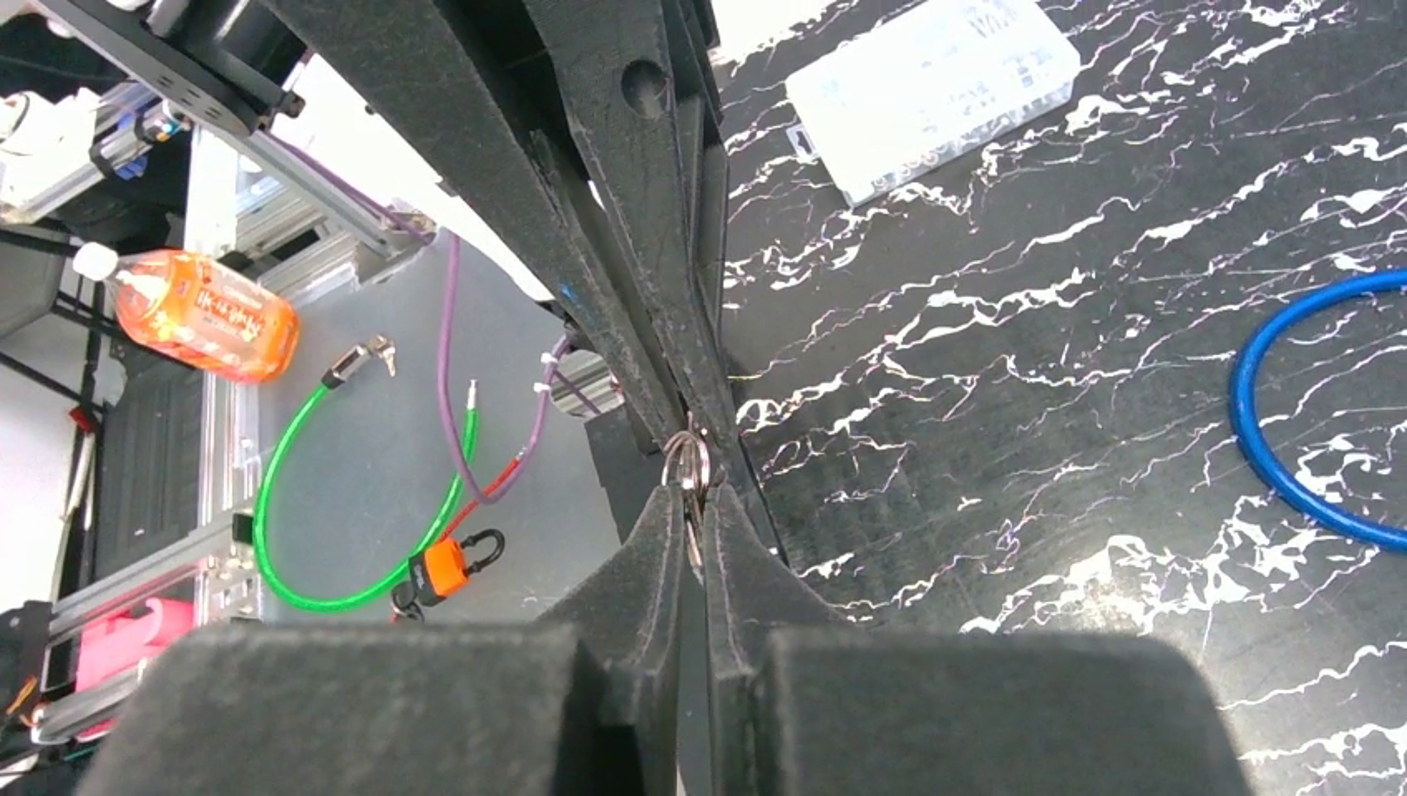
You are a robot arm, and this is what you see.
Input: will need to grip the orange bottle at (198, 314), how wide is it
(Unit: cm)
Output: 10.4
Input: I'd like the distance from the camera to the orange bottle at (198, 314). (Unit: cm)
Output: 70.8
